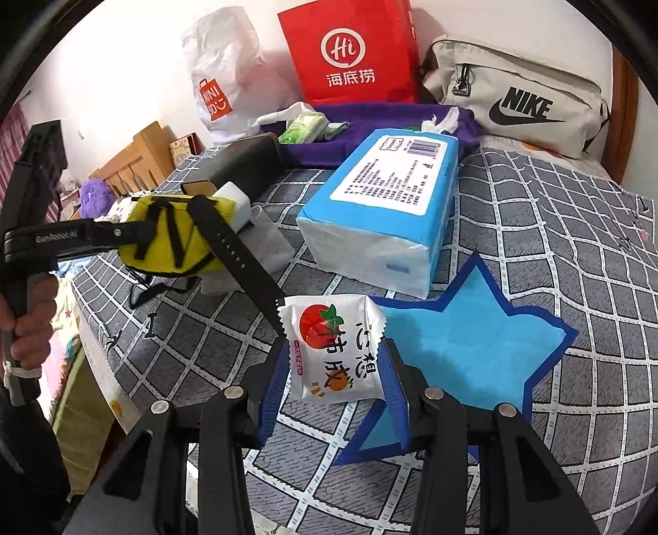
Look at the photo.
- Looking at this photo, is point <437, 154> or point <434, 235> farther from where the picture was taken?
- Point <437, 154>.
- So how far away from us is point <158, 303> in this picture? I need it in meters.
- About 0.220 meters.
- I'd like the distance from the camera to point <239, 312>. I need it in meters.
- About 0.192 meters.
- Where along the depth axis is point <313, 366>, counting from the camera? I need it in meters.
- About 0.118 meters.
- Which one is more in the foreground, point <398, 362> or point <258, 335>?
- Point <398, 362>.
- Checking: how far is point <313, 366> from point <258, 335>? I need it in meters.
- About 0.072 meters.
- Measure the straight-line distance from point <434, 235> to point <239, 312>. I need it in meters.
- About 0.154 meters.
